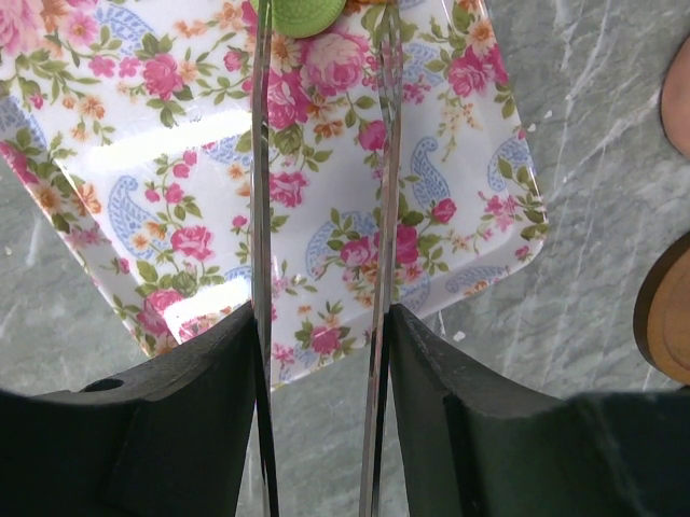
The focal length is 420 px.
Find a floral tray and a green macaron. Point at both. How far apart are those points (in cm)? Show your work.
Floral tray: at (125, 121), depth ≈ 18.9 cm
Green macaron: at (298, 18), depth ≈ 17.6 cm
Offset in the image plane ≈ 8.8 cm
Depth offset = 18.9 - 17.6 = 1.3 cm
Straight-line distance = √(offset in the image plane² + depth offset²) = √(8.8² + 1.3²) = 8.9 cm
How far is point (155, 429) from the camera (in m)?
0.064
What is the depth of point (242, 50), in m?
0.187
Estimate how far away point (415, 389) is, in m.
0.092
